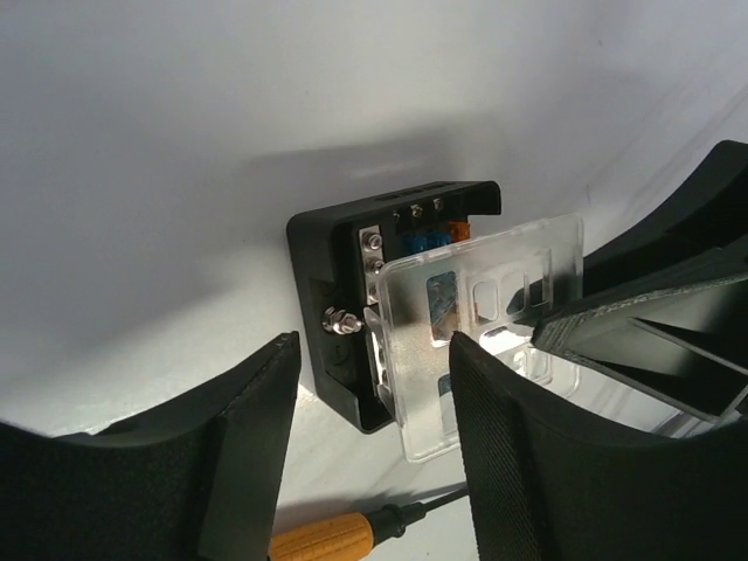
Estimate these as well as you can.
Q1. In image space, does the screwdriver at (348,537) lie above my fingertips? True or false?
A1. false

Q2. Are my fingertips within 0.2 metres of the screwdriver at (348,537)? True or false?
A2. true

